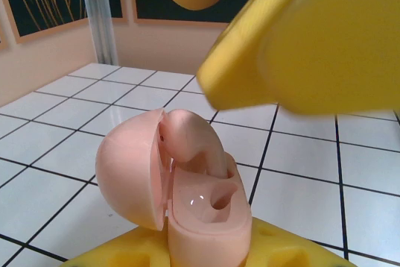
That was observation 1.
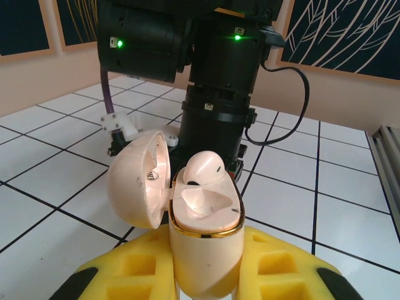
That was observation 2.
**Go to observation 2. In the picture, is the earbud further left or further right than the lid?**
right

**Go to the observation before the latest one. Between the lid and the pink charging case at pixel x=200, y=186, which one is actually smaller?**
the lid

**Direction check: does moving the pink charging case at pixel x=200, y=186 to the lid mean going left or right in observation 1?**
left

